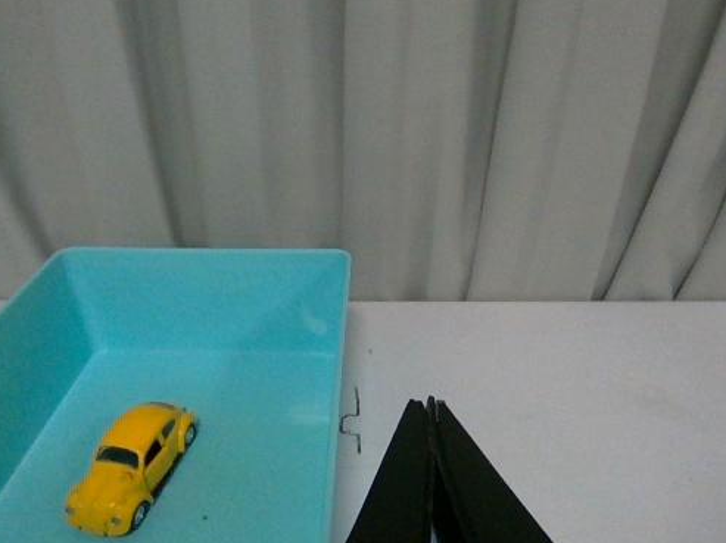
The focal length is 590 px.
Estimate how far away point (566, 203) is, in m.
0.527
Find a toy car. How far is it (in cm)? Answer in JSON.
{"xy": [137, 452], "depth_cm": 37.0}
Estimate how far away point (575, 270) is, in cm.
57.8
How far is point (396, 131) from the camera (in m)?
0.493
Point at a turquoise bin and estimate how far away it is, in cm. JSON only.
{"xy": [72, 368], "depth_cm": 48.4}
